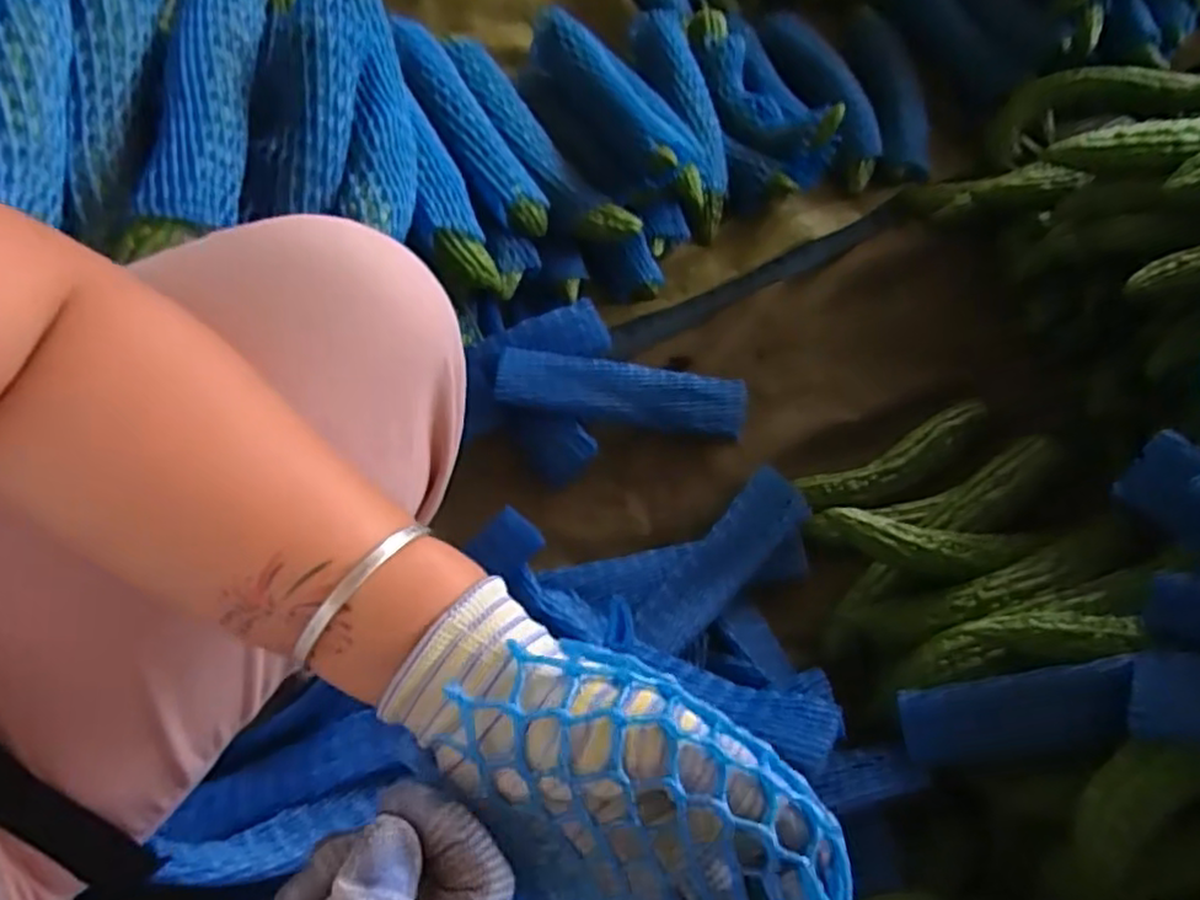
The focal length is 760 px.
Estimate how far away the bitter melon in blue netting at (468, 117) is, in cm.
71.8
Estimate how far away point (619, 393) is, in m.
0.707
